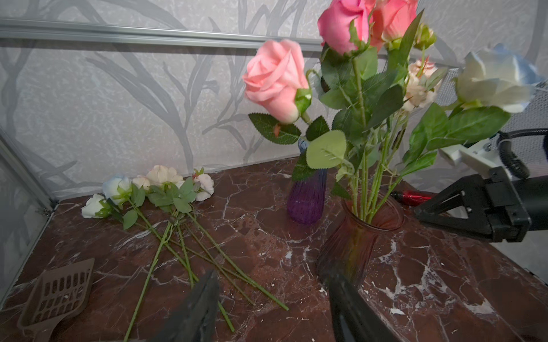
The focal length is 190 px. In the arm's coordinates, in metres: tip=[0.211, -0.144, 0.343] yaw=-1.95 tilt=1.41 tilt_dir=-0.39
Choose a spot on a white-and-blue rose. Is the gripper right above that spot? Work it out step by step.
White-and-blue rose: at (497, 80)
Spot straight below the gripper: below the picture
Gap right in the picture ≈ 0.230 m
Gap up in the picture ≈ 0.164 m
Picture right, in the arm's axes = (cos(yaw), sin(yaw)) = (cos(-1.95), sin(-1.95)) = (-0.370, -0.929)
Picture up, in the arm's axes = (-sin(yaw), cos(yaw)) = (0.929, -0.370)
Move = gap right × picture right + gap up × picture up = 0.230 × (-0.370, -0.929) + 0.164 × (0.929, -0.370) = (0.067, -0.274) m
Goal = tip + move = (0.211, -0.144) + (0.067, -0.274) = (0.278, -0.418) m
Distance to move = √(0.067² + (-0.274)²) = 0.282 m
Lined up (within 0.02 m)? 0.282 ≥ 0.02, so no
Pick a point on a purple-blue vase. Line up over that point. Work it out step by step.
Purple-blue vase: at (307, 195)
Spot straight below the gripper: below the picture
Gap right in the picture ≈ 0.116 m
Gap up in the picture ≈ 0.317 m
Picture right, in the arm's axes = (cos(yaw), sin(yaw)) = (cos(-1.95), sin(-1.95)) = (-0.370, -0.929)
Picture up, in the arm's axes = (-sin(yaw), cos(yaw)) = (0.929, -0.370)
Move = gap right × picture right + gap up × picture up = 0.116 × (-0.370, -0.929) + 0.317 × (0.929, -0.370) = (0.252, -0.225) m
Goal = tip + move = (0.211, -0.144) + (0.252, -0.225) = (0.463, -0.369) m
Distance to move = √(0.252² + (-0.225)²) = 0.338 m
Lined up before the move (within 0.02 m)? 0.338 ≥ 0.02, so no
